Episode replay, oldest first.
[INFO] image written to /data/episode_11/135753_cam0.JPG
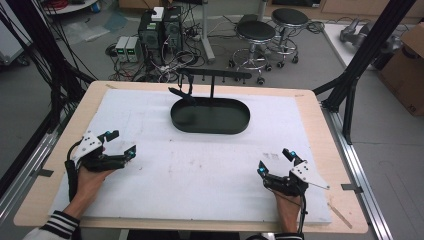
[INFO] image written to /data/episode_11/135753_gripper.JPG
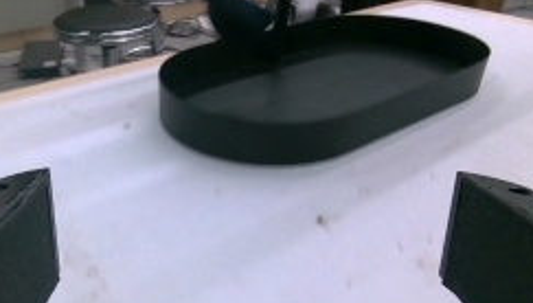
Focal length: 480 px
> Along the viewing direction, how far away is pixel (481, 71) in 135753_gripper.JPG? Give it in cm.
39.5 centimetres.
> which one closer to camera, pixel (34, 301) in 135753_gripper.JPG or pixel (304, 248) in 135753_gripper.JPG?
Pixel (34, 301) in 135753_gripper.JPG.
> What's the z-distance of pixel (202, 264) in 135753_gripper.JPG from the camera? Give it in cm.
21.3 centimetres.
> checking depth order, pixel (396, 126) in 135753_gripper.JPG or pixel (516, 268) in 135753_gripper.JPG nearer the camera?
Pixel (516, 268) in 135753_gripper.JPG.
